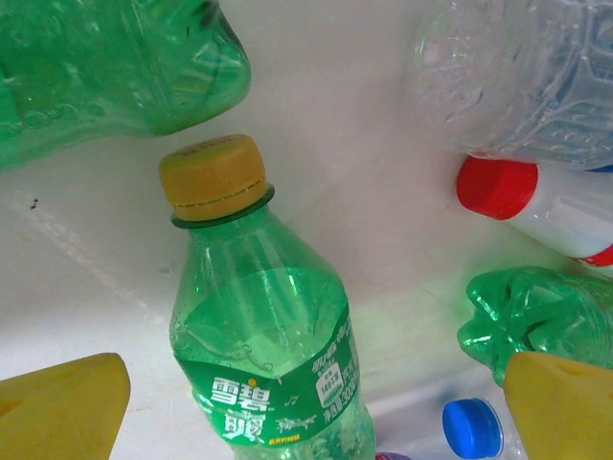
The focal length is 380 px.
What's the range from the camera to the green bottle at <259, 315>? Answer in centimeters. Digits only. 11.0
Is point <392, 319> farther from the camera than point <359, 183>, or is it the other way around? point <392, 319>
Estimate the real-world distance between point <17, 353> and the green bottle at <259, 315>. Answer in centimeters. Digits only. 10.9
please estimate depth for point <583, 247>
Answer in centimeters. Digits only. 16.6
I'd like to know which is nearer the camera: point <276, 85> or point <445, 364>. point <276, 85>
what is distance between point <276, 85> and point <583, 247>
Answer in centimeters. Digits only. 15.1
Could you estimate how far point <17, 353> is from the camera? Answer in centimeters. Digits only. 14.7
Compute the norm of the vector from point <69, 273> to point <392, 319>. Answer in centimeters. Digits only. 14.9
